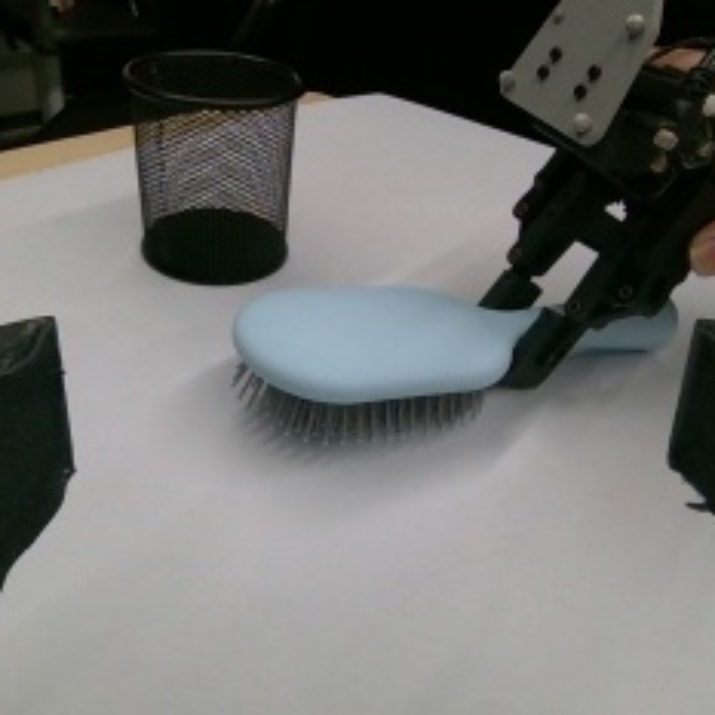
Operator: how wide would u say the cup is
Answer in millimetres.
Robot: 75 mm
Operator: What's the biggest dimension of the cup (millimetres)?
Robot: 128 mm
